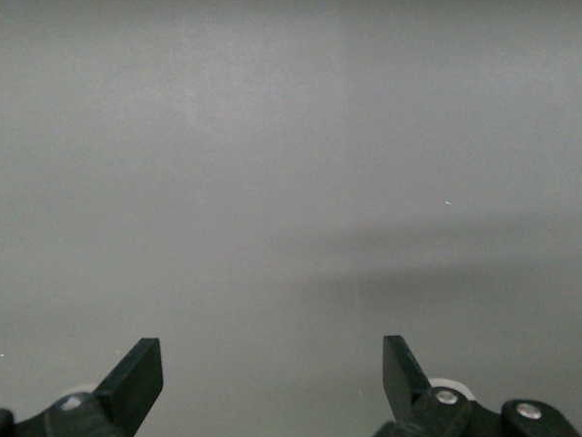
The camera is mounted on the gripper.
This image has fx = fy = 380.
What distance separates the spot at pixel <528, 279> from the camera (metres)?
Approximately 0.556 m.
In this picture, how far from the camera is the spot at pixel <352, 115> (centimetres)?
Approximately 52.1 cm.
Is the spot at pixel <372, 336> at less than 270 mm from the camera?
No.
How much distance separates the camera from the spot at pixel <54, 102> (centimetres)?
Approximately 53.1 cm.
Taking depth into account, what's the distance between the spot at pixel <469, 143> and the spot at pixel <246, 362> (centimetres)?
Approximately 46.4 cm.
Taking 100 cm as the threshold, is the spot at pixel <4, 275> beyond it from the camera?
No.
